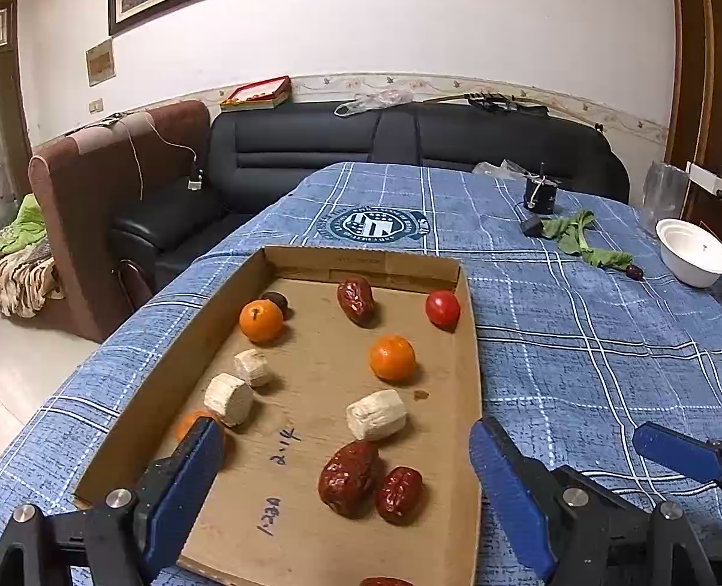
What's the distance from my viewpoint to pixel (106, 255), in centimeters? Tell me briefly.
Roughly 126.0 centimeters from the viewpoint.
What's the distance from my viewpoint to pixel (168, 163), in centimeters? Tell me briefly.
Roughly 145.0 centimeters from the viewpoint.
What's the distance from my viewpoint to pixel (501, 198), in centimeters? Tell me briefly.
Roughly 62.4 centimeters from the viewpoint.
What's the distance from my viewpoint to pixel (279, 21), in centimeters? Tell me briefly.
Roughly 139.0 centimeters from the viewpoint.
